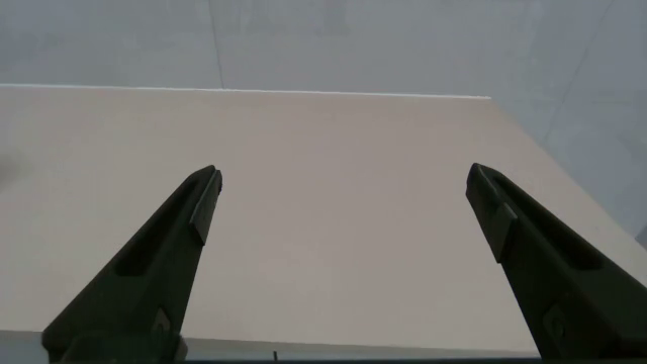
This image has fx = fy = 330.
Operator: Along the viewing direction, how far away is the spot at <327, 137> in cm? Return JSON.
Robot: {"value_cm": 57}
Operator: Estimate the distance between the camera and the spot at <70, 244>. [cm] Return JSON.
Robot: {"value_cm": 40}
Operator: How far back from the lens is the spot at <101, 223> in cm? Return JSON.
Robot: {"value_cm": 42}
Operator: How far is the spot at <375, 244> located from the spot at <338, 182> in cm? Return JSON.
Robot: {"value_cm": 12}
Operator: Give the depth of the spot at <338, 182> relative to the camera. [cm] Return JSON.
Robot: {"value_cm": 49}
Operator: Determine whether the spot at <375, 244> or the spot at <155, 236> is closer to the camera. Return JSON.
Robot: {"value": "spot at <155, 236>"}
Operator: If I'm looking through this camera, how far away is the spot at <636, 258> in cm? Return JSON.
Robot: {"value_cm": 39}
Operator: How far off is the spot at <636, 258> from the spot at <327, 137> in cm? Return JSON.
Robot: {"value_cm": 45}
